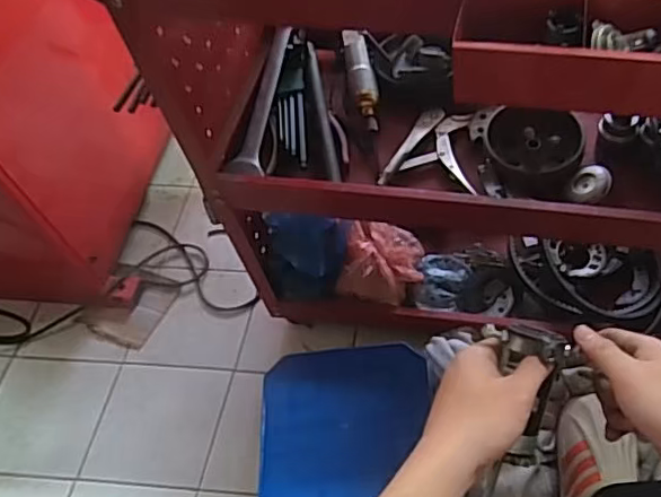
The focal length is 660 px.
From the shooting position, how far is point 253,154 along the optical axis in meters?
0.959

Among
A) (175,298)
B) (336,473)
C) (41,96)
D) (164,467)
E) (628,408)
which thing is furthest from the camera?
(41,96)

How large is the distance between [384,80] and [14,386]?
85.0 cm

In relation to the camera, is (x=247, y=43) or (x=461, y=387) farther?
(x=247, y=43)

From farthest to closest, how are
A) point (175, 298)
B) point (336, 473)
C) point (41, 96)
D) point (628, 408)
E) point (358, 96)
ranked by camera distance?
point (41, 96) → point (175, 298) → point (358, 96) → point (336, 473) → point (628, 408)

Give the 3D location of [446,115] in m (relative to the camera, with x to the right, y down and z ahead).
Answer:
(0.175, -0.195, 0.963)

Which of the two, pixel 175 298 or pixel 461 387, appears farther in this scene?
pixel 175 298

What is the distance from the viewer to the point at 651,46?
1.670 ft

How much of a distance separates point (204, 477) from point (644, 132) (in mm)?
857

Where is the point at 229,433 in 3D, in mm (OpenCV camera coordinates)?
(-159, 310, 1153)

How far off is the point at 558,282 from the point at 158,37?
0.676 m

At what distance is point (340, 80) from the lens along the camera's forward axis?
105.1 centimetres

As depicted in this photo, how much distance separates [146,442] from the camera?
1.170 metres

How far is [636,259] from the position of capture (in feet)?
3.552

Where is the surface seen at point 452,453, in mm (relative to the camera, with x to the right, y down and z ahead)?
(89, 146, 462)

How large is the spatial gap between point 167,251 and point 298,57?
21.33 inches

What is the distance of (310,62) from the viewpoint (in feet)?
3.417

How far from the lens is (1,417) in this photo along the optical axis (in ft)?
4.116

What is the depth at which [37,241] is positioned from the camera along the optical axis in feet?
4.202

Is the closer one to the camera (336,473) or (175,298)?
(336,473)

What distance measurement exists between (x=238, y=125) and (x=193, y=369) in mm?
481

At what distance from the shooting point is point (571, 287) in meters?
1.038

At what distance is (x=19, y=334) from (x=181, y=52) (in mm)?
740
